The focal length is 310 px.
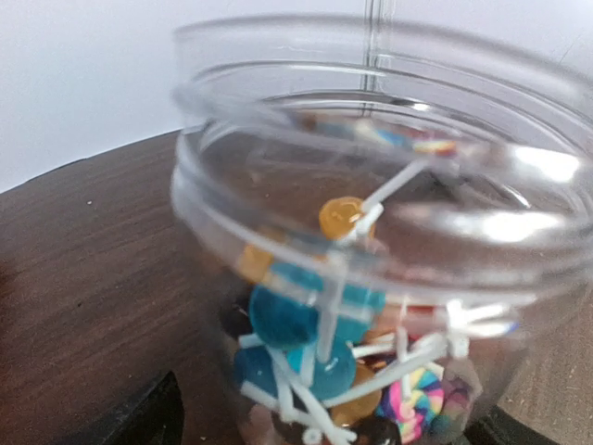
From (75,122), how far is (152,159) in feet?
0.45

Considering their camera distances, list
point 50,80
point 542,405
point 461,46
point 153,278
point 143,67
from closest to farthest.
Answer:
point 542,405 → point 153,278 → point 50,80 → point 143,67 → point 461,46

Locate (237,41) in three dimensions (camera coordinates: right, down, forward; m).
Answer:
(-0.106, -0.303, 0.425)

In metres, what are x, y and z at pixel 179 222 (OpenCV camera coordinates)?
(-0.090, -0.007, 0.213)

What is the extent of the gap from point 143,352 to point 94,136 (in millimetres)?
346

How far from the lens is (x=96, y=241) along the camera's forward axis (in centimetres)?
18.8

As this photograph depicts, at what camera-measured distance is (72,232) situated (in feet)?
0.64

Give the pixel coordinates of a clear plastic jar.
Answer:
(371, 260)

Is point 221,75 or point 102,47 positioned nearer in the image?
point 102,47

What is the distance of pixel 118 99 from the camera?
13.29 inches

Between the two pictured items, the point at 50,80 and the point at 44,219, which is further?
the point at 50,80

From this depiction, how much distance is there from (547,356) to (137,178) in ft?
1.14

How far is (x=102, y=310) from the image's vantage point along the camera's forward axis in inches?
5.53

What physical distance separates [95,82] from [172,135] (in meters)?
0.13

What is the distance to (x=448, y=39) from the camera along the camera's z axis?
21.07 inches

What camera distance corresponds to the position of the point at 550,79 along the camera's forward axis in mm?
421

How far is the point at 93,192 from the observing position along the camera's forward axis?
246 millimetres

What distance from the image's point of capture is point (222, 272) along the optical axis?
0.572ft
